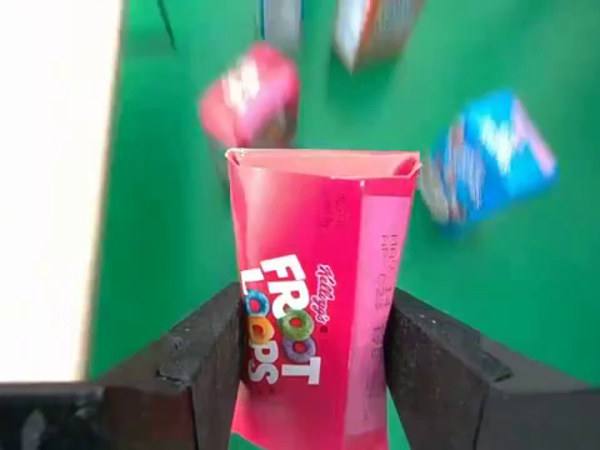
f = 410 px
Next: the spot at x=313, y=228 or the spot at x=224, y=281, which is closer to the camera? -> spot at x=313, y=228
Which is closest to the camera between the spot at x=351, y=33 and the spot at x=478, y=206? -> spot at x=478, y=206
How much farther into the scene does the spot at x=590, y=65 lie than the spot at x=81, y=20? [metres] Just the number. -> 0.195
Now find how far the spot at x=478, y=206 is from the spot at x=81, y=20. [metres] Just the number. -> 0.335
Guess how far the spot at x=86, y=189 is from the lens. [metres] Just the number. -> 0.249
